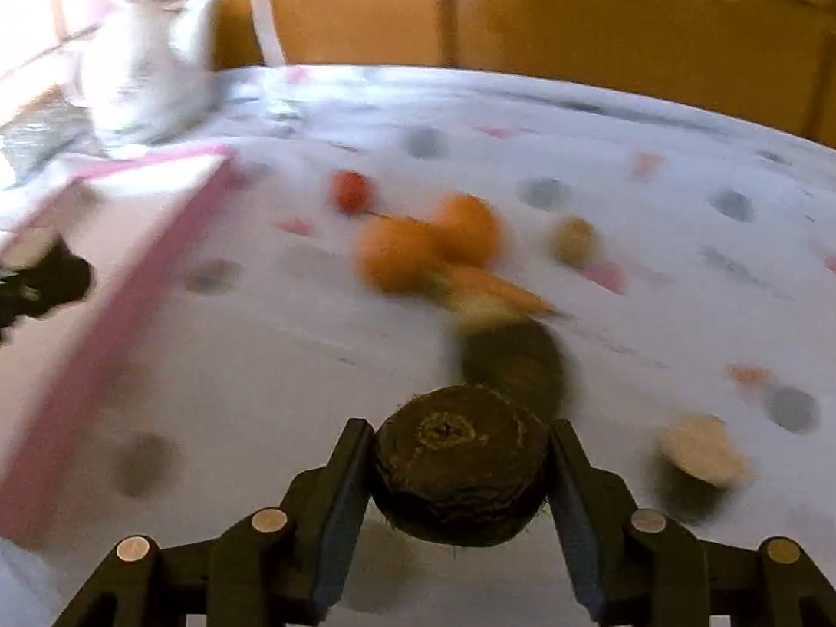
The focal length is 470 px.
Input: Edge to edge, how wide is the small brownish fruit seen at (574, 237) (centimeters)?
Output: Best guess: 2.7 cm.
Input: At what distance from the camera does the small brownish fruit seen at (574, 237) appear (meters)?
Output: Maybe 0.243 m.
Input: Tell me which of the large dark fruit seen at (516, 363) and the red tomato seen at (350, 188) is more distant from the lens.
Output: Probably the red tomato.
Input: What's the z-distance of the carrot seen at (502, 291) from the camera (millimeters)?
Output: The depth is 219 mm.
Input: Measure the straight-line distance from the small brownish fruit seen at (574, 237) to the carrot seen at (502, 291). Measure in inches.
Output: 2.2 in
